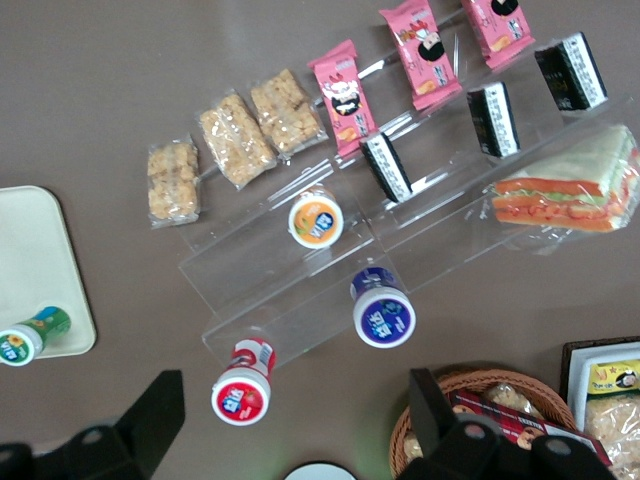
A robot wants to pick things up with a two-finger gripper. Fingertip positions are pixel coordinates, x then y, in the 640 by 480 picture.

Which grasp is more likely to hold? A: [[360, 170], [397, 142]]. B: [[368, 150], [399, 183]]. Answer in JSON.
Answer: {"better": "A", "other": "too_narrow"}

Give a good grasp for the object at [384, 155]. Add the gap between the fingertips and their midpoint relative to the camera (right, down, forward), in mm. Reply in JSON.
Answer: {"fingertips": [[363, 178], [404, 156]], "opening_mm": 51, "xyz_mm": [66, -82, 429]}

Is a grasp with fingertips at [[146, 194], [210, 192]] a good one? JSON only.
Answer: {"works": true}

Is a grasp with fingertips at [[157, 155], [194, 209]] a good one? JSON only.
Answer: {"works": false, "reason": "too_narrow"}

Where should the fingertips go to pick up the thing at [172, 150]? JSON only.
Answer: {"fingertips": [[145, 185], [206, 180]]}

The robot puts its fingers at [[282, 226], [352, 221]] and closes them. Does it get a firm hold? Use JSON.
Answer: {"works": true}

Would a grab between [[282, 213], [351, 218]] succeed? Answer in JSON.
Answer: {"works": true}

